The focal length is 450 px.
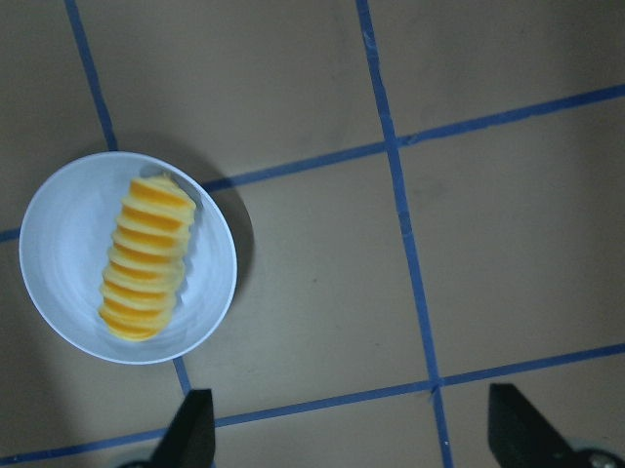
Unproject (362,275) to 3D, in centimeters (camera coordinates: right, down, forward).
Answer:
(4.6, 3.7, 42.6)

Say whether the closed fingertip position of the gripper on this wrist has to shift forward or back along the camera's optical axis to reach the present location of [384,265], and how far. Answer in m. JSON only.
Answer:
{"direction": "forward", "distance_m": 0.262}

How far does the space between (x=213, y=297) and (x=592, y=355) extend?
1.203ft

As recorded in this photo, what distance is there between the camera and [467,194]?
0.406 meters

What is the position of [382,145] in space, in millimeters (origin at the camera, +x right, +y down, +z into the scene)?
(60, -79, 399)

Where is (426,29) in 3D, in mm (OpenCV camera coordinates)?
(94, -172, 377)

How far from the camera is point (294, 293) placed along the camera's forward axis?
0.433 m

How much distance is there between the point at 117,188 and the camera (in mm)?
418

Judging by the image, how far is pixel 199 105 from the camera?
399 millimetres

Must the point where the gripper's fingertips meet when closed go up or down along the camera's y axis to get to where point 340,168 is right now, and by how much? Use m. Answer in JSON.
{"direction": "up", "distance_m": 0.118}

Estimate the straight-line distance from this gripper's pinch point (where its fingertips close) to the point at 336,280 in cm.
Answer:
26.8

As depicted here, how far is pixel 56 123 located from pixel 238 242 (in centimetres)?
19.6

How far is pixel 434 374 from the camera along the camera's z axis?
445mm

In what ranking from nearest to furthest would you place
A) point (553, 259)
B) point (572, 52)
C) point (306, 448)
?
point (572, 52), point (553, 259), point (306, 448)

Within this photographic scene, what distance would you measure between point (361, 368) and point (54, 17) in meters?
0.422

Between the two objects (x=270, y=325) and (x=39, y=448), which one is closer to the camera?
(x=270, y=325)

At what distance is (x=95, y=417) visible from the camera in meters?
0.469

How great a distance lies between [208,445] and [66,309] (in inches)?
14.07

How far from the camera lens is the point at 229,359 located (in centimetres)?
45.0

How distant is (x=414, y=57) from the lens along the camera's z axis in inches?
15.04

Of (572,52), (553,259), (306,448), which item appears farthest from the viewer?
(306,448)

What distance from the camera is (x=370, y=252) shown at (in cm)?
42.0

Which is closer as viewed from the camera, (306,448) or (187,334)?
(187,334)

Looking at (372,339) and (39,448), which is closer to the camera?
(372,339)

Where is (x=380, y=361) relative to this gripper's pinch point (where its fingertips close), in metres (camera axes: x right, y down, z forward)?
(0.053, 0.065, 0.283)

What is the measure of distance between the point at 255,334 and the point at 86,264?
17.5 centimetres

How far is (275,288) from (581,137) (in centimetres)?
30.3
